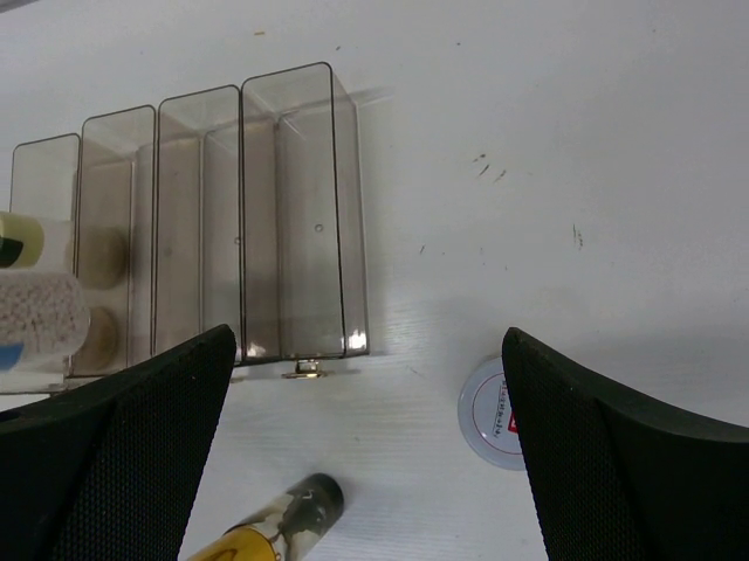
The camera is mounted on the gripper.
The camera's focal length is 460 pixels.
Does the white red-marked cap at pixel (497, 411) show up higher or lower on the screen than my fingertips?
lower

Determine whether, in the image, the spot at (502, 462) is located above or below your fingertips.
below

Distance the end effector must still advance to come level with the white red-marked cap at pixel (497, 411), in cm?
2.5 cm

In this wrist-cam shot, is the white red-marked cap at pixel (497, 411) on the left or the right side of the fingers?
right

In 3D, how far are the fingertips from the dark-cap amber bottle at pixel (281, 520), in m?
0.197 m

